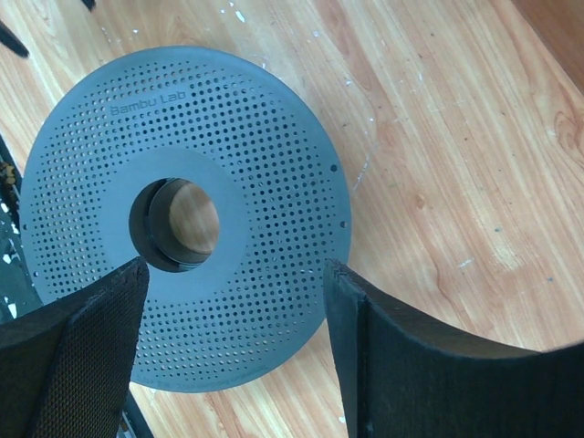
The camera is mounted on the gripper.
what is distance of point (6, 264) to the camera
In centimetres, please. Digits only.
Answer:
30.2
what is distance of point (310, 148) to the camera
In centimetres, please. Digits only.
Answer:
20.8
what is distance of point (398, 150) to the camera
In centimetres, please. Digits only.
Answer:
27.1
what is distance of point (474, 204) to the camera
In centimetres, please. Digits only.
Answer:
27.1
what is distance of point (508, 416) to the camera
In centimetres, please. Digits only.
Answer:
5.1
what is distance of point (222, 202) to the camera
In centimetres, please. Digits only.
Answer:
21.6
